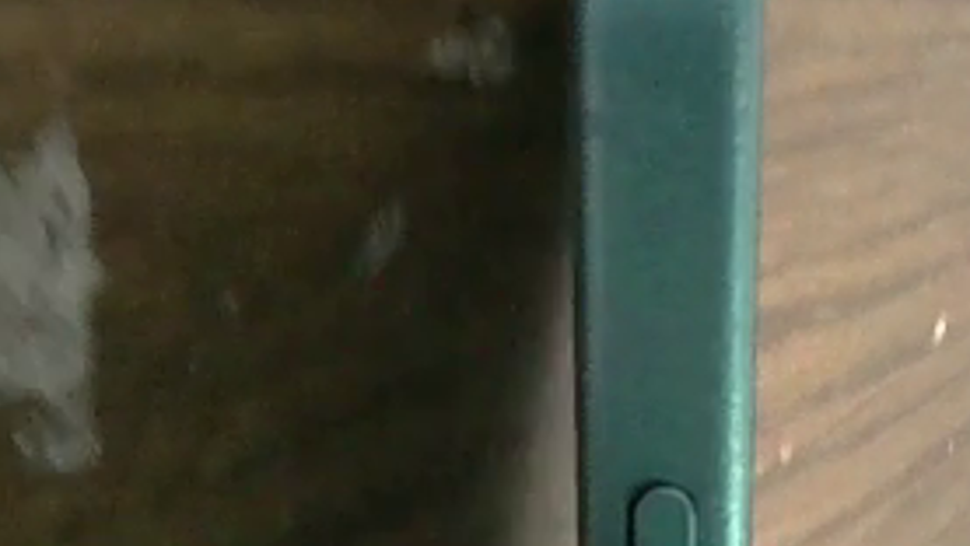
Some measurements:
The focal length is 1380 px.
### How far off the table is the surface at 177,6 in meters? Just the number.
0.000

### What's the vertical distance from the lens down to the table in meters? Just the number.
0.066

